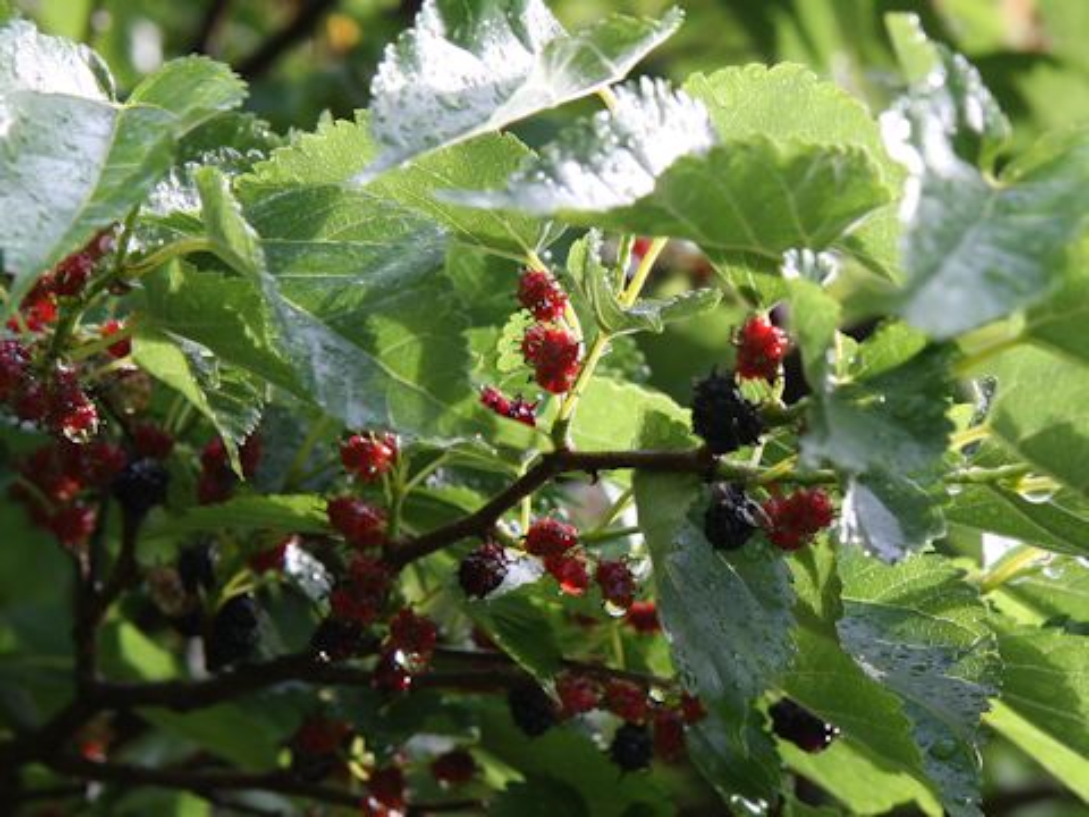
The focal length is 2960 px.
Question: The brown branch at [536, 482]: less than 60 inches from camera?
Answer: yes

Question: what's the real distance the cluster of berry at [747, 430] to pixel [745, 643]
Answer: 2.3 inches

Question: Report the depth value at pixel [636, 702].
Answer: 30.4 inches

Question: Along the viewing direction, how far away is the cluster of berry at [747, 430]?
Answer: 25.5 inches

